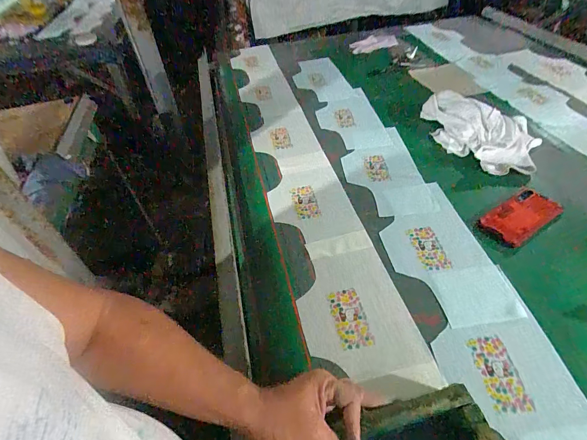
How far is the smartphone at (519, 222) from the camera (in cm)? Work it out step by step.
Edges: (477, 224), (562, 209)
True span across the line of sight: about 16.8 cm
Span in the image = sqrt((562 - 477)^2 + (224 - 209)^2) = 86 px
Focal length: about 330 px
Depth = focal length * true span / span in the image = 330 * 16.8 / 86 = 64.5 cm
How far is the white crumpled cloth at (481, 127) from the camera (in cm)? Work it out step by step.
Edges: (423, 104), (537, 146)
True span across the line of sight: about 30.5 cm
Span in the image = sqrt((537 - 423)^2 + (146 - 104)^2) = 121 px
Depth = focal length * true span / span in the image = 330 * 30.5 / 121 = 83.2 cm
